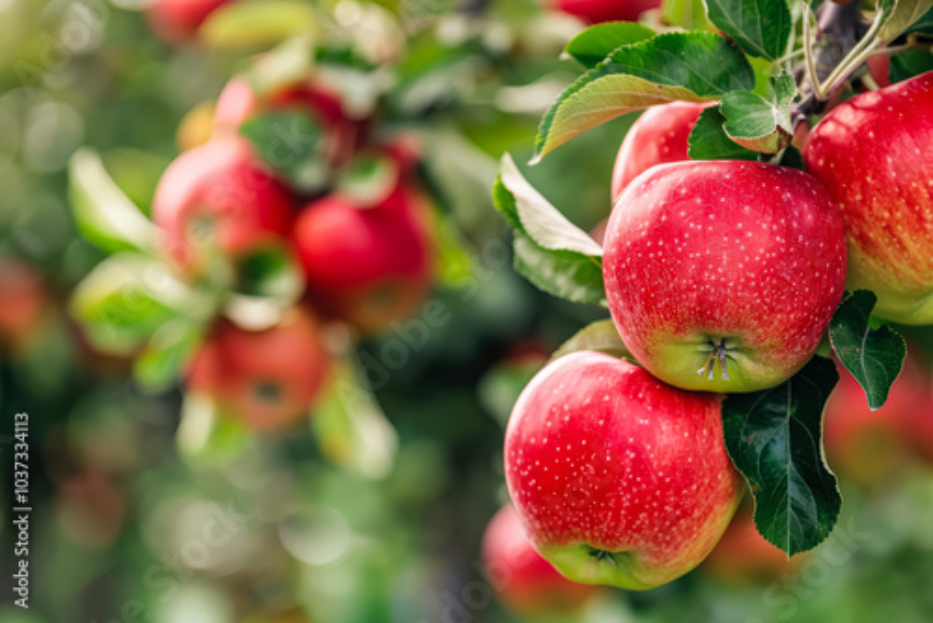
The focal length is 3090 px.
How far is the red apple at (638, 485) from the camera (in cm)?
93.9
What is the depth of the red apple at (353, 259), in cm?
134.3
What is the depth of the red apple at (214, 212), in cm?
130.8
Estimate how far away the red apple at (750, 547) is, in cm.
131.1
